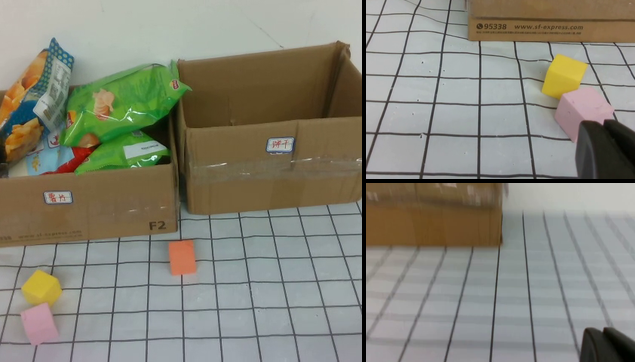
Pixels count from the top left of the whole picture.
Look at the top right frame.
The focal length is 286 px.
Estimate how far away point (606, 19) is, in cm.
38.0
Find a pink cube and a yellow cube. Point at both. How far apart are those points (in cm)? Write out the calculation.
Pink cube: at (582, 113), depth ≈ 26.2 cm
Yellow cube: at (563, 75), depth ≈ 30.0 cm
Difference in the image plane ≈ 3.4 cm
Depth difference = 30.0 - 26.2 = 3.8 cm
Distance = sqrt(difference in the image plane^2 + depth difference^2) = sqrt(3.4^2 + 3.8^2) = 5.1 cm
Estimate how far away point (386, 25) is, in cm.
39.9
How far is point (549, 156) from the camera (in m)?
0.265
